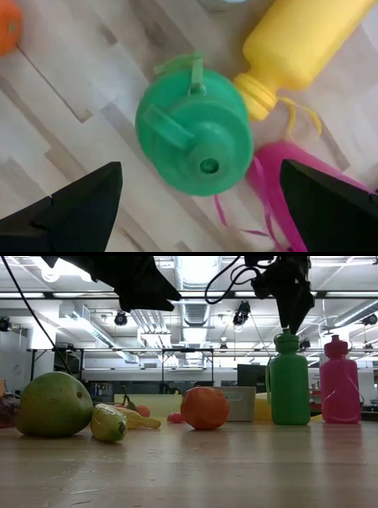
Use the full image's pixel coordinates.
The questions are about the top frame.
What distance separates the upright green bottle at (192, 136) from the camera?
A) 78 millimeters
B) 110 millimeters
B
In its own camera frame, must the tool tip rise or drop to point straight at the upright green bottle at (192, 136)?
A) up
B) down
A
From the jaws, how far left or right is the upright green bottle at (192, 136)?
Left: 7 millimeters.
